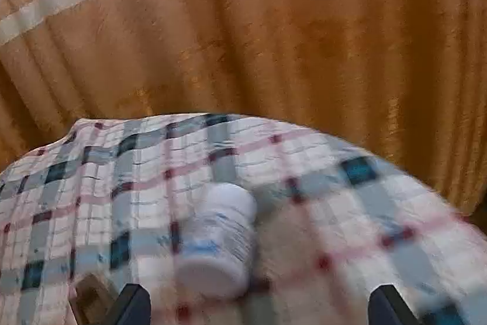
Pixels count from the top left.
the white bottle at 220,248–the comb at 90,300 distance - 8.6 cm
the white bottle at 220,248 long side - 6.4 cm
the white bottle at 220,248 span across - 3.8 cm
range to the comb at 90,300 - 18.2 cm
